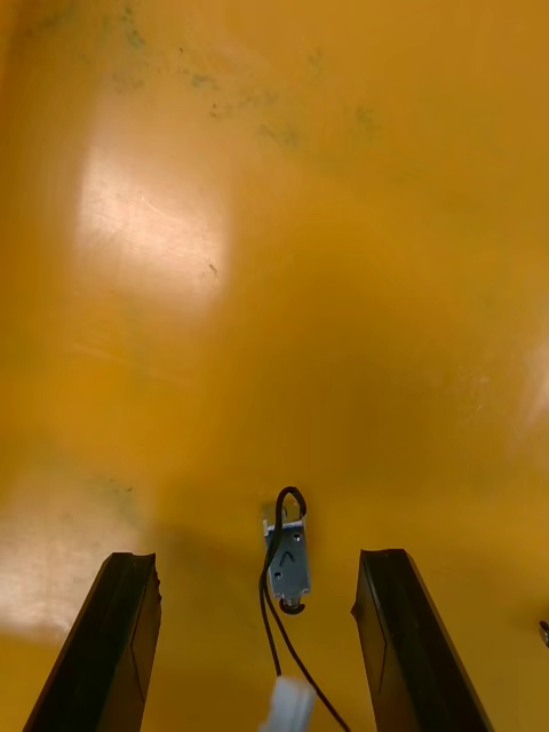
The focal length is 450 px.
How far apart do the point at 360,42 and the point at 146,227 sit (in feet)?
0.221

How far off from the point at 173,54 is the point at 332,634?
0.158 m

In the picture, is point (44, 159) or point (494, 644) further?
point (494, 644)

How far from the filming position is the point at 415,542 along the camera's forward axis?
12.4 centimetres

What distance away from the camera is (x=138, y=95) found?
0.106 m

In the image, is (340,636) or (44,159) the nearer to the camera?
(44,159)

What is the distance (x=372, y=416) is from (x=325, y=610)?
57 millimetres

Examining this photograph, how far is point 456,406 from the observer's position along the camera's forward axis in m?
0.119

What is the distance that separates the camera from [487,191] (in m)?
0.112

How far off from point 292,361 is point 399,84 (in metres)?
0.072

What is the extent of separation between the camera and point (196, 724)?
13.0 centimetres

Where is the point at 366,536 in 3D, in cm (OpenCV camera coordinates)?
(2.8, 5.0, 12.3)

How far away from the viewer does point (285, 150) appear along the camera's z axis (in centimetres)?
10.9

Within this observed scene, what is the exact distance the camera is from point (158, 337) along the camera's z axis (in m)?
0.114

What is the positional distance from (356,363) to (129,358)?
5.8cm

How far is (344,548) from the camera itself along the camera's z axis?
12.3 cm

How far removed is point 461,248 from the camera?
113mm

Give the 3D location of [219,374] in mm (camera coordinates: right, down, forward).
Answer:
(-11, 5, 116)

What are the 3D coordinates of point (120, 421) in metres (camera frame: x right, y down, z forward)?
(-0.037, 0.017, 0.116)

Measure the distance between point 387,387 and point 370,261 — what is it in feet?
0.107
